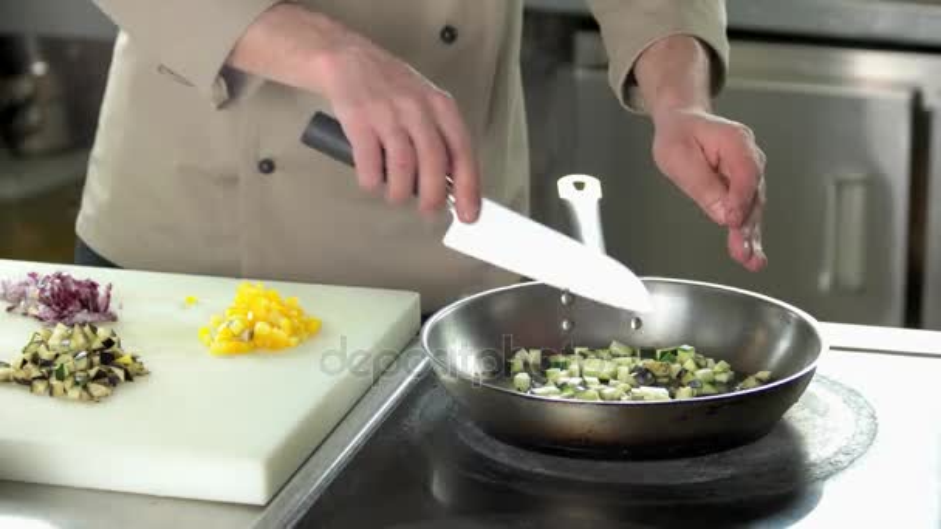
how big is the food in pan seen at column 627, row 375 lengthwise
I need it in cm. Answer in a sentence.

The longest visible dimension of the food in pan seen at column 627, row 375 is 18.2 cm.

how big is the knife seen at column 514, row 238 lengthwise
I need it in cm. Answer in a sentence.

The longest visible dimension of the knife seen at column 514, row 238 is 27.5 cm.

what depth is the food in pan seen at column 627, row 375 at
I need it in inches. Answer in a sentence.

The food in pan seen at column 627, row 375 has a depth from the camera of 61.4 in.

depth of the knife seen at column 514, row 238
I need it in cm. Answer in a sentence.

The camera is separated from the knife seen at column 514, row 238 by 158.7 cm.

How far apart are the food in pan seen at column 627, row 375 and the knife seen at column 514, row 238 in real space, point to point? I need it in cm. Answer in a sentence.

The food in pan seen at column 627, row 375 and the knife seen at column 514, row 238 are 12.6 cm apart.

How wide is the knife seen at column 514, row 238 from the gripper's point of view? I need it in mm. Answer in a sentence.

The knife seen at column 514, row 238 has a width of 39 mm.

